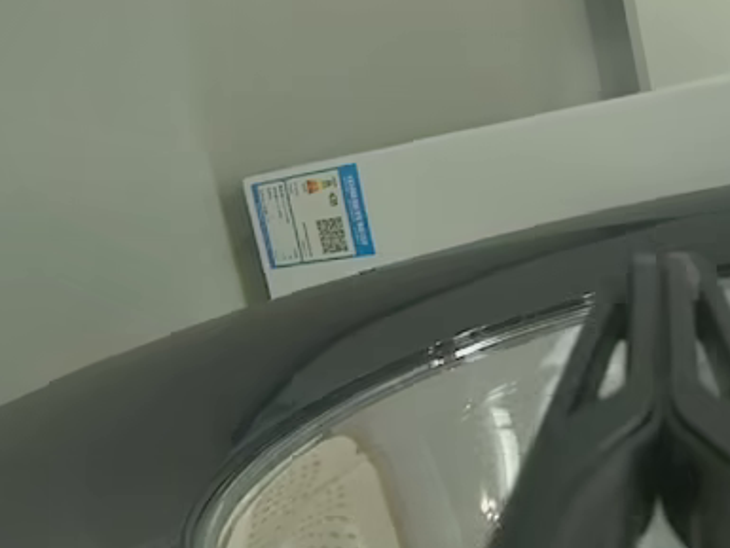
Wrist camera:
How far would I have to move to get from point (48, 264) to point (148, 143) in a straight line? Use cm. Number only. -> 11.0
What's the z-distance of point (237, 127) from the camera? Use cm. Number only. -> 76.9
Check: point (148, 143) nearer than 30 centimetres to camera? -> No.
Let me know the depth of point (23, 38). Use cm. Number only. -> 65.2
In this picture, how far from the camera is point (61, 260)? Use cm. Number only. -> 66.4
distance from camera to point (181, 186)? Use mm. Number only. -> 729
